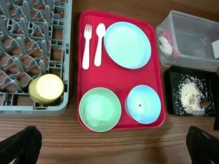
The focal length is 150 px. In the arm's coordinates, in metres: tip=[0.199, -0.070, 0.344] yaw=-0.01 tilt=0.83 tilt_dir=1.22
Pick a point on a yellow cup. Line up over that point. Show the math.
Yellow cup: pixel (46, 88)
Spot straight below the gripper: (68, 129)
Offset right in the image: about -0.061 m
Offset up in the image: about 0.085 m
Image right, in the arm's axes = (cos(yaw), sin(yaw)) = (cos(-0.01), sin(-0.01)) = (1.000, -0.010)
Image up, in the arm's axes = (-sin(yaw), cos(yaw)) = (0.010, 1.000)
Move = offset right * image right + offset up * image up = -0.061 * (1.000, -0.010) + 0.085 * (0.010, 1.000) = (-0.060, 0.086) m
Goal = tip + move = (0.199, -0.070) + (-0.060, 0.086) = (0.139, 0.016) m
Distance to move = sqrt((-0.060)^2 + 0.086^2) = 0.105 m
Lined up to begin with (within 0.02 m)? 0.105 >= 0.02, so no
